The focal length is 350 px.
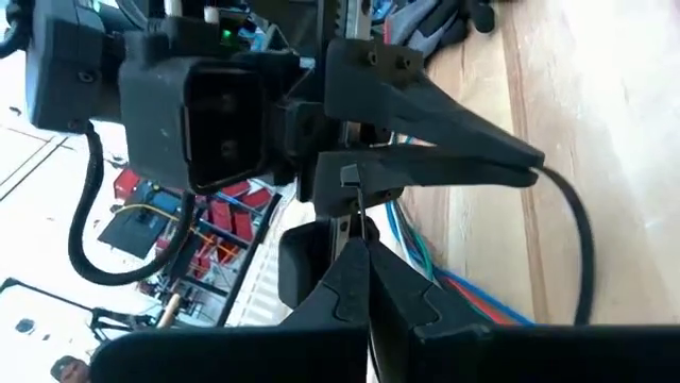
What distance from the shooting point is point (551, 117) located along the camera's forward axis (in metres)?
0.186

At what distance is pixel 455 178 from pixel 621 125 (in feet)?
0.279

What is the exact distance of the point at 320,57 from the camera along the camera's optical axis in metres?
0.145

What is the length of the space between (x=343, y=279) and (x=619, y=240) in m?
0.113

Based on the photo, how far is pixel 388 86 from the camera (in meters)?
0.131

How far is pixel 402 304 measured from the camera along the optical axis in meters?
0.068

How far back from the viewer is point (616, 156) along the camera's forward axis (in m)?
0.142

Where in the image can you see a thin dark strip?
(362, 227)

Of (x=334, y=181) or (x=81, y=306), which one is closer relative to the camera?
(x=334, y=181)

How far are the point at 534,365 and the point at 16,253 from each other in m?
3.881

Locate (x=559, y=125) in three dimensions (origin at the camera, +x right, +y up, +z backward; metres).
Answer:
(0.113, 0.036, -0.178)

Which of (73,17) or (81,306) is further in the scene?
(81,306)

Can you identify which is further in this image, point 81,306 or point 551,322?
point 81,306

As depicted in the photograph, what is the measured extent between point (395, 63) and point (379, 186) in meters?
0.053

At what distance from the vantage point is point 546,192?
0.164 meters

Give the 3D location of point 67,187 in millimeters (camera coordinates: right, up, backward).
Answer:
(-2536, 63, -3133)

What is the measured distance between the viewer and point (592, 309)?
122 mm

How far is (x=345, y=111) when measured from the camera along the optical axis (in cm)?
13.7
